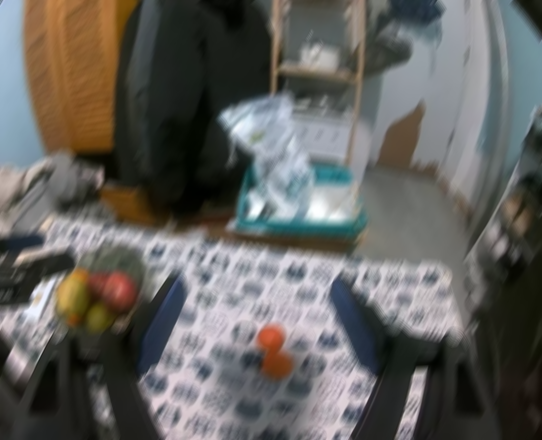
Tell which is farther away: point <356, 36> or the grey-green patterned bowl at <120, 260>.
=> point <356, 36>
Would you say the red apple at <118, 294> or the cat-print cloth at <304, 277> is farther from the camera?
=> cat-print cloth
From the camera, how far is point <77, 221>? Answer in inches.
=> 20.0
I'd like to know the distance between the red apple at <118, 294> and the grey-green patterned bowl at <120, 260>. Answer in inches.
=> 7.3
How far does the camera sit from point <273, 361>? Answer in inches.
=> 11.5
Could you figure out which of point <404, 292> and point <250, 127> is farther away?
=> point <250, 127>
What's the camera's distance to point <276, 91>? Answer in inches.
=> 29.4
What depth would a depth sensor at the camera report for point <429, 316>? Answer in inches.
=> 13.9
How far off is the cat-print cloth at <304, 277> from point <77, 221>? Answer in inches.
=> 25.7
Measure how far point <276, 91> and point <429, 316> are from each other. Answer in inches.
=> 32.0
